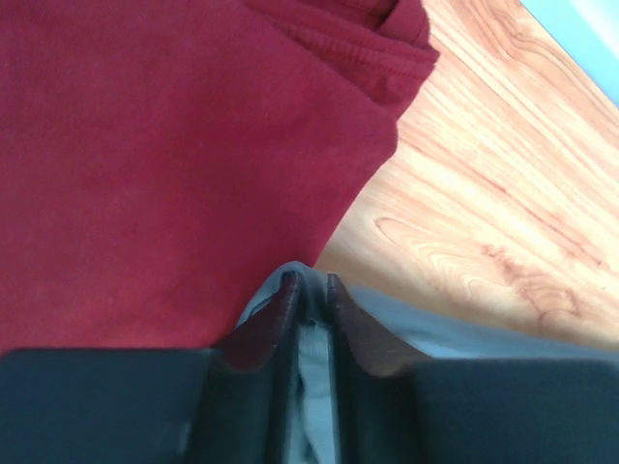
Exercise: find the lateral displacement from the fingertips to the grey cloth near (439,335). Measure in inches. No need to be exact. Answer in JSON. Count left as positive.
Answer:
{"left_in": -3}
